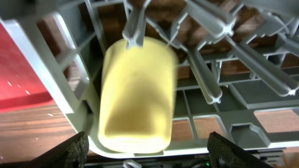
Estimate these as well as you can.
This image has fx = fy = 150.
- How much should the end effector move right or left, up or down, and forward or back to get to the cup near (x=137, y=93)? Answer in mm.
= left by 8, then up by 16, then forward by 30
